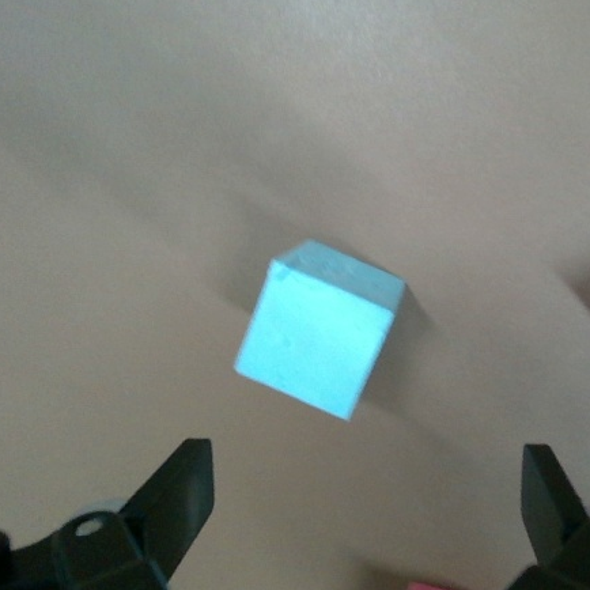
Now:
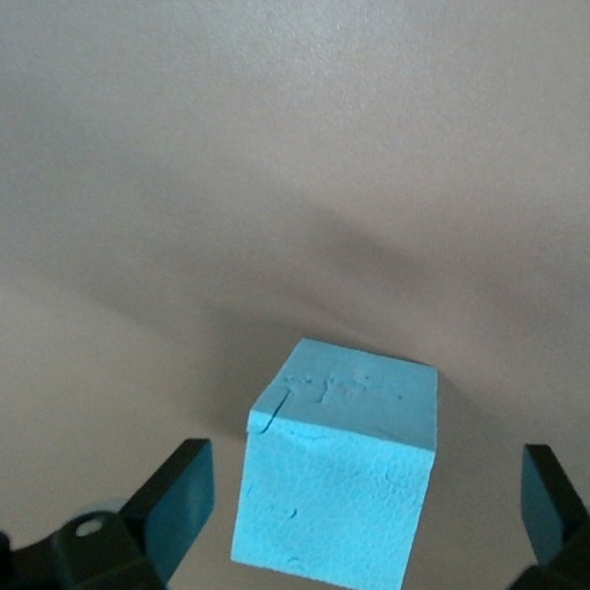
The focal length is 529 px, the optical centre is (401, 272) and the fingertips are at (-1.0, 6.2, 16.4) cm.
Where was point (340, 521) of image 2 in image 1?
[318, 353]
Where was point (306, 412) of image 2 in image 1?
[309, 271]
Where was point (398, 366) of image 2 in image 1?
[377, 272]
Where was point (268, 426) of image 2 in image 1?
[281, 272]
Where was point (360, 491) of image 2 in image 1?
[337, 332]
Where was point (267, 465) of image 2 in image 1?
[275, 302]
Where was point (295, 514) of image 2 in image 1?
[288, 343]
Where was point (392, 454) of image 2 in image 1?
[364, 309]
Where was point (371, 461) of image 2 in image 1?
[349, 312]
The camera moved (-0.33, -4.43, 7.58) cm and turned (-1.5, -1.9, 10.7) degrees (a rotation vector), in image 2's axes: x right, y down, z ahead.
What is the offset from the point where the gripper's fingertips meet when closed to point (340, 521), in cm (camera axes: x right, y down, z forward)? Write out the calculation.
Match in image 1: (318, 353)
Lens distortion: small
With the camera's turn undone = (318, 353) rotated by (1.5, 1.9, -10.7) degrees = (351, 351)
Shift in y = 351 − 521 = -170 px
Pixels from centre = 351 − 272 = 79 px
Depth = (focal length × move down − pixels from centre × move ahead) / shift = (529 × (-4.43) − 79 × 7.58) / (-170) = (-2343.47 − 598.82) / (-170) = -2942.29 / (-170) = 17.3 cm
Right of the camera = (x − centre x) × depth / focal length = (340 − 401) × 17.3 / 529 = -2.0 cm
Down from the camera = (y − centre y) × depth / focal length = (521 − 272) × 17.3 / 529 = 8.1 cm
From the fingertips = (right, down, depth) − fingertips = (-2.0, 8.1, 17.3) − (-1.0, 6.2, 16.4) = (-1.0, 1.9, 0.9) cm
Is that point where the fingertips would close? no
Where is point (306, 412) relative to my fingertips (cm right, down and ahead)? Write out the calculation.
Match in image 1: (309, 271)
Lens distortion: small
With the camera's turn undone = (309, 271) rotated by (1.5, 1.9, -10.7) degrees = (327, 273)
Shift in y = 273 − 412 = -139 px
Pixels from centre = 273 − 272 = 1 px
Depth = (focal length × move down − pixels from centre × move ahead) / shift = (529 × (-4.43) − 1 × 7.58) / (-139) = (-2343.47 − 7.58) / (-139) = -2351.05 / (-139) = 16.9 cm
Right of the camera = (x − centre x) × depth / focal length = (306 − 401) × 16.9 / 529 = -3.0 cm
Down from the camera = (y − centre y) × depth / focal length = (412 − 272) × 16.9 / 529 = 4.5 cm
From the fingertips = (right, down, depth) − fingertips = (-3.0, 4.5, 16.9) − (-1.0, 6.2, 16.4) = (-2.0, -1.7, 0.5) cm
Is that point where the fingertips would close? maybe
